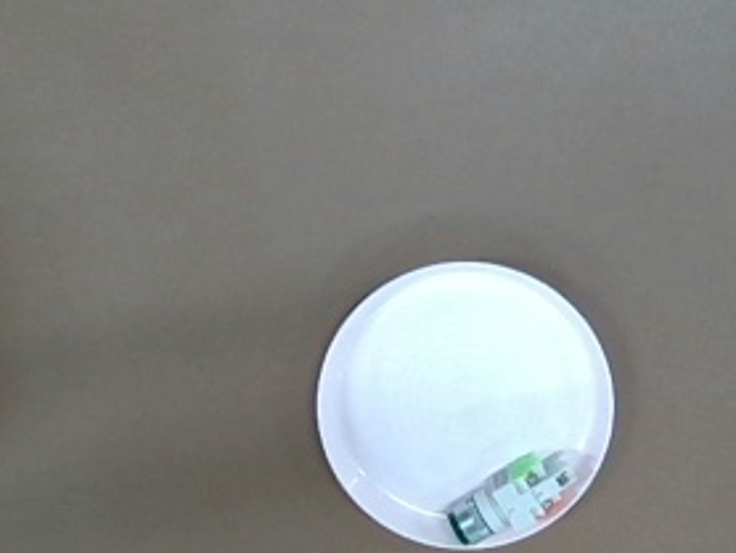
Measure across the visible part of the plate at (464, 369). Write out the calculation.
Physical size ≈ 18.4 cm
Opposite edges: (319, 406), (612, 406)
Size in pixels = 612 - 319 = 293 px
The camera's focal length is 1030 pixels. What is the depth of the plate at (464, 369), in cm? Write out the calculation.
Depth = focal length · physical size / size in pixels = 1030 · 18.4 / 293 = 64.7 cm
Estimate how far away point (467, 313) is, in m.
0.638
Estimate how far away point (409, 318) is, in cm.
63.9
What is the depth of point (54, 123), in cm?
63.3
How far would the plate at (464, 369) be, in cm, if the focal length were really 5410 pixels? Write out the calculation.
Depth = focal length · physical size / size in pixels = 5410 · 18.4 / 293 = 339.7 cm
